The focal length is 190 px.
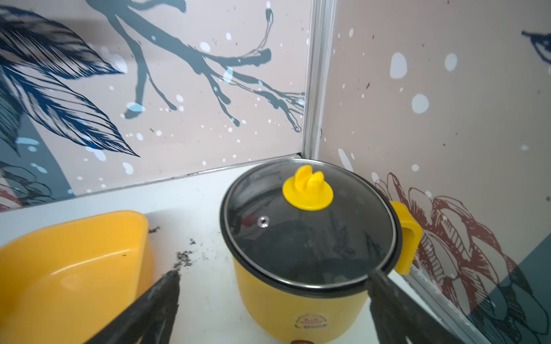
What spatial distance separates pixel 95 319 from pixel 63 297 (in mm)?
59

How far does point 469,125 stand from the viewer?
0.693ft

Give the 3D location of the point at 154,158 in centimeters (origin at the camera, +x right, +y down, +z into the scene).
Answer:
(-28.1, -2.6, 45.6)

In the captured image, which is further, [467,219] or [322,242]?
[467,219]

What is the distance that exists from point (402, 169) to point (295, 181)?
220 mm

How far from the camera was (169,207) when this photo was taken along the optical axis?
0.370m

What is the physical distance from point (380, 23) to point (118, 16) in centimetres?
43.9

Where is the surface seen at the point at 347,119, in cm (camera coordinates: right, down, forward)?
(15.8, -10.2, 41.3)

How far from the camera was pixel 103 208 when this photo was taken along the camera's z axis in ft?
1.195

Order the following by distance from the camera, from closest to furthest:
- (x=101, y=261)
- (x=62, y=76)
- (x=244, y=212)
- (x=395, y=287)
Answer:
(x=395, y=287) < (x=244, y=212) < (x=101, y=261) < (x=62, y=76)

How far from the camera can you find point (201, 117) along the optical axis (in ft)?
1.494

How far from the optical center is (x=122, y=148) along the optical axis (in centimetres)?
42.5

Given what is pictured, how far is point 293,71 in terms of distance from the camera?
0.474 meters

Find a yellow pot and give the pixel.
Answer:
(298, 303)

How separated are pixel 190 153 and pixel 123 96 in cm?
16.7

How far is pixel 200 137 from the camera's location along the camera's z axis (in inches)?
18.67

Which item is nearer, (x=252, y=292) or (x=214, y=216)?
(x=252, y=292)

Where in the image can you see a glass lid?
(298, 238)

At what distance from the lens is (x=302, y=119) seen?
1.779 feet
